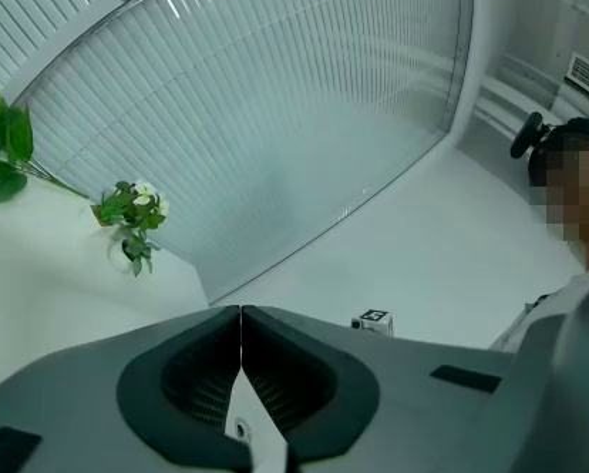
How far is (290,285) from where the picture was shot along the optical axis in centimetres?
118.9

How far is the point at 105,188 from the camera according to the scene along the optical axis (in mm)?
366

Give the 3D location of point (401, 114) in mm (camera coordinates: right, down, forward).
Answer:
(501, -513, 858)

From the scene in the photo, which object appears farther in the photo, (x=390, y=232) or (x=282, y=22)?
(x=390, y=232)

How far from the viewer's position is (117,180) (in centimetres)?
37.2

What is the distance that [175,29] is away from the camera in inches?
9.36

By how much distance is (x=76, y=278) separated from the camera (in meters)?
0.232

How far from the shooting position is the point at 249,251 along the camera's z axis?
0.927m

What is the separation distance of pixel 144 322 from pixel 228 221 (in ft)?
1.404

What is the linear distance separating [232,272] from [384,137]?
0.925 meters

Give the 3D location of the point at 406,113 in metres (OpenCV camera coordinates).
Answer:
(0.532, -0.529, 0.872)

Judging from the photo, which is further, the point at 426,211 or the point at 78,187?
the point at 426,211

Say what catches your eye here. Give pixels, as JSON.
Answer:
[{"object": "tape", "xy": [242, 428]}]

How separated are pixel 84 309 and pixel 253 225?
623mm

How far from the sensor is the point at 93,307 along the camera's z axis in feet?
0.801

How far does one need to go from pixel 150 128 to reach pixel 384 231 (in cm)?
126.2

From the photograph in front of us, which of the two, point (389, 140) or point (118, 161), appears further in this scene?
point (389, 140)

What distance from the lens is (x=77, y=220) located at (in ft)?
0.903
